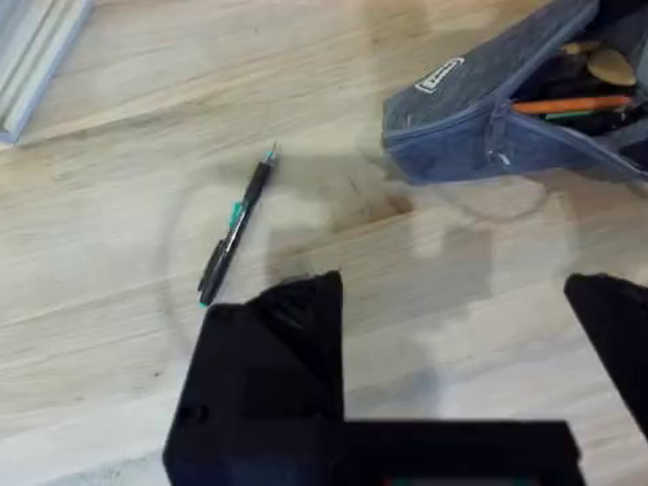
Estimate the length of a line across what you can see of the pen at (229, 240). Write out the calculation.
Actual size ≈ 14.4 cm
Endpoints: (201, 303), (272, 146)
Size in pixels = sqrt((272 - 201)^2 + (303 - 146)^2) = 172 px
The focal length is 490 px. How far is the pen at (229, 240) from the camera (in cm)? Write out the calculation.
Depth = focal length * actual size / size in pixels = 490 * 14.4 / 172 = 41.0 cm
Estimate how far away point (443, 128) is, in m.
0.342
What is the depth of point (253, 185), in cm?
40.6
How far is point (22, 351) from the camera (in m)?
0.410
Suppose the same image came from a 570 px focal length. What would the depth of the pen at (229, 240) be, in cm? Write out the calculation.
Depth = focal length * actual size / size in pixels = 570 * 14.4 / 172 = 47.7 cm
